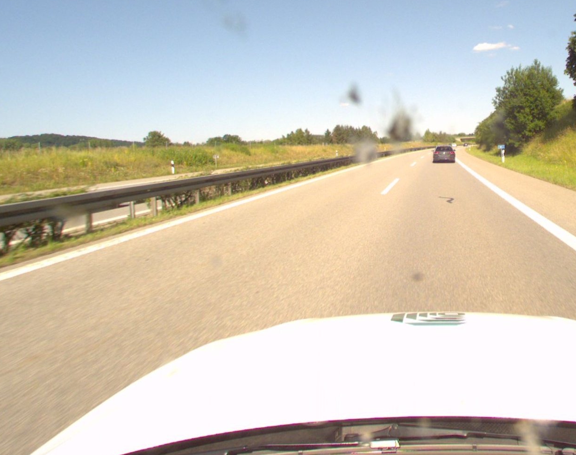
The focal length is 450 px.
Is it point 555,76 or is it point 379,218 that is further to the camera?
point 555,76

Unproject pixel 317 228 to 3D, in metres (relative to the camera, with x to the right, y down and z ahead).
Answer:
(0.57, 0.02, 8.58)

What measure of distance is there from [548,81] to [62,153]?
41758 millimetres

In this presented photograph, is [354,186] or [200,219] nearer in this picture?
[200,219]

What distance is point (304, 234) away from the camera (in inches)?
317

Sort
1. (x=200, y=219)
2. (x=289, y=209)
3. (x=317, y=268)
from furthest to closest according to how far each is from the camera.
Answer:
(x=289, y=209) > (x=200, y=219) > (x=317, y=268)

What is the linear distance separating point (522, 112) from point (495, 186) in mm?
30944

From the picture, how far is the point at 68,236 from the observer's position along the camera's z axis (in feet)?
33.5

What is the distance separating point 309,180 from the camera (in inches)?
785

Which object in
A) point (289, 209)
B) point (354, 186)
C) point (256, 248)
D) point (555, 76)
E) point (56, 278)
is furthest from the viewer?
point (555, 76)

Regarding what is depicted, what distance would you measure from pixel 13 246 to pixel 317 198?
6.62 meters

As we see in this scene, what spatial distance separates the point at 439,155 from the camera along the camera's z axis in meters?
31.9

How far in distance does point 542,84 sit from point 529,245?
41224 millimetres

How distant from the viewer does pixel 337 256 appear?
6.31 m

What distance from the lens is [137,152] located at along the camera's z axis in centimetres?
4669

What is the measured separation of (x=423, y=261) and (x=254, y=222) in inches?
182

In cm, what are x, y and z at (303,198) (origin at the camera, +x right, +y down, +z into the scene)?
(50, -82, 1340)

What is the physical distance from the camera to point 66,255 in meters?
7.79

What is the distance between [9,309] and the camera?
5.39 meters

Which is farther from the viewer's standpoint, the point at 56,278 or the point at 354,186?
the point at 354,186

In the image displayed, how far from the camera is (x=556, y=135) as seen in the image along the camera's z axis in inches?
1249

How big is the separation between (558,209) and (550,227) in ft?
7.08

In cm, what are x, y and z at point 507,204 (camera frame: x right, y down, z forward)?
(522, -43, 1013)
